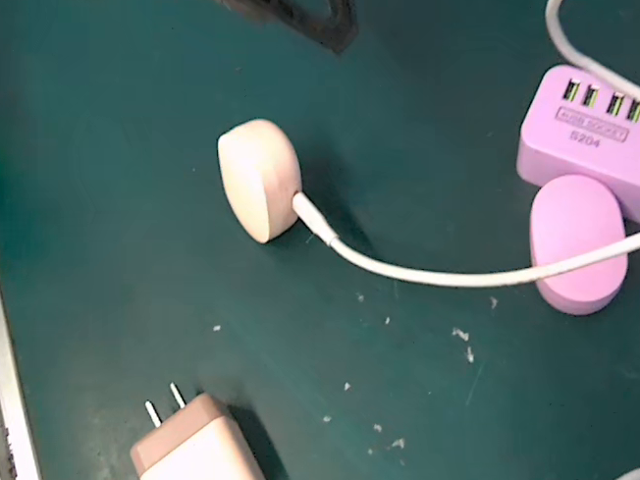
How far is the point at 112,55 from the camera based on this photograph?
441mm

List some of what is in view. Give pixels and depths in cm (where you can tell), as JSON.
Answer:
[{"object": "white cable", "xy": [449, 274]}, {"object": "purple oval case", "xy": [576, 242], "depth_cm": 29.3}]

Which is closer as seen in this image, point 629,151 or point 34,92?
point 629,151

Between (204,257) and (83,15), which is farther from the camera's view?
(83,15)

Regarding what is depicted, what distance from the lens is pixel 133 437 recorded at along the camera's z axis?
1.071ft

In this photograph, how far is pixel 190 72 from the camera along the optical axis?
1.378 feet

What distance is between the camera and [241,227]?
364 mm

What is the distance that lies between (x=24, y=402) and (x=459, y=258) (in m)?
0.23

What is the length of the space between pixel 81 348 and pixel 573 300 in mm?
245

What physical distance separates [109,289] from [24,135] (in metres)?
0.13

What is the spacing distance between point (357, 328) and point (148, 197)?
0.14 metres

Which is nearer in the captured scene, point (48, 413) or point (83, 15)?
point (48, 413)

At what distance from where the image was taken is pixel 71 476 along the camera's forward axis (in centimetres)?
32.5

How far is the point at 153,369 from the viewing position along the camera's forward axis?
1.115 feet

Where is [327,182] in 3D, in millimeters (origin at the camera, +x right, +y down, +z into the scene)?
(6, -31, 365)

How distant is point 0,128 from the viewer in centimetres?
43.2

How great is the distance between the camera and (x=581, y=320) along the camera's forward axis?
302 millimetres

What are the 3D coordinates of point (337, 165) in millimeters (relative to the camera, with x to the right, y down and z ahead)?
(12, -40, 368)
